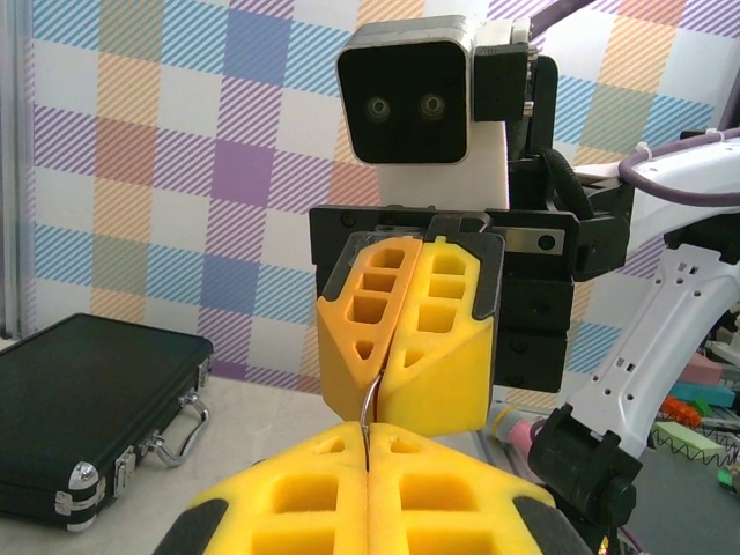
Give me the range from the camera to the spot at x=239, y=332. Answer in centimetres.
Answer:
74.5 cm
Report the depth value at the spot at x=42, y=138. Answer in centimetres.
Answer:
66.9 cm
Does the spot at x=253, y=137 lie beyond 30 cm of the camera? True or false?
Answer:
true
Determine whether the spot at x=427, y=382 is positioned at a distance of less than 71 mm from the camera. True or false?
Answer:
false
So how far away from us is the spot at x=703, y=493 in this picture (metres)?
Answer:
0.614 m
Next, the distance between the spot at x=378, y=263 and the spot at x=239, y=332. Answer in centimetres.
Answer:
64.0 cm
